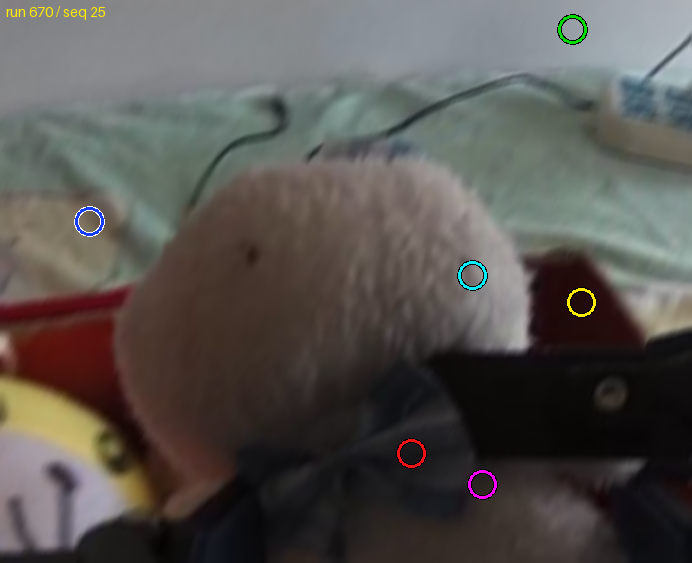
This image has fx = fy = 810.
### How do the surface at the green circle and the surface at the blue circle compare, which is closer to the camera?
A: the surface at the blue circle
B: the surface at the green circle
A

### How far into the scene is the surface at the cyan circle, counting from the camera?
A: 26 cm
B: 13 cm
B

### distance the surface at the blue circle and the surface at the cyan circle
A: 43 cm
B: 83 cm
A

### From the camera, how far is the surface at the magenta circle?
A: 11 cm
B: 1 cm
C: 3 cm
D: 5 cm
A

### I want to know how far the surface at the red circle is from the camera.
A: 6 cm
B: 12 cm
B

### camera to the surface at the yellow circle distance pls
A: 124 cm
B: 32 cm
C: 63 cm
B

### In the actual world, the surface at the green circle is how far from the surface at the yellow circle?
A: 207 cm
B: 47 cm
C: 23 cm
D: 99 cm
B

